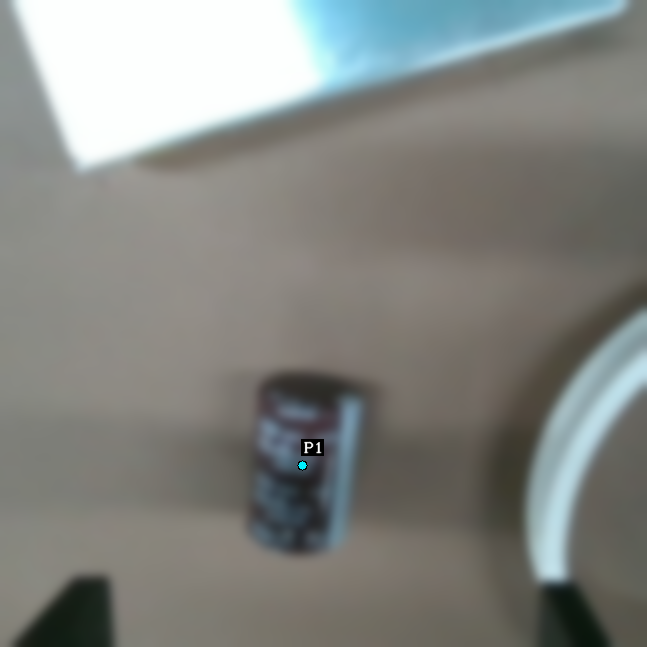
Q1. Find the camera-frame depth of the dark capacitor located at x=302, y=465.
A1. 20.0 cm.

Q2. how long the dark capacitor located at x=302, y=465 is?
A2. 5.3 cm.

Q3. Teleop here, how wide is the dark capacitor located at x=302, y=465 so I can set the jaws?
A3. 2.8 cm.

